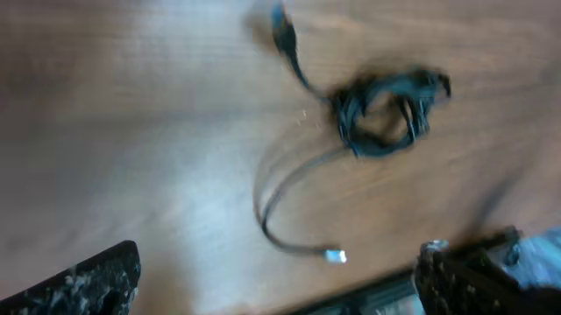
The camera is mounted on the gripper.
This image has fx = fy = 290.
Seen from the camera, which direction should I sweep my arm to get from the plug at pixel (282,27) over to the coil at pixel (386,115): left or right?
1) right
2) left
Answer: 1
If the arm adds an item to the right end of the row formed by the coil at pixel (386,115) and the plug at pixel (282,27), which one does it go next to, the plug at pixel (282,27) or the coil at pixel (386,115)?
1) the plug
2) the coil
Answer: 2
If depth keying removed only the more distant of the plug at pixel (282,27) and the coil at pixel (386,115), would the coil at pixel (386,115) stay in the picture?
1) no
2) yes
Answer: 1
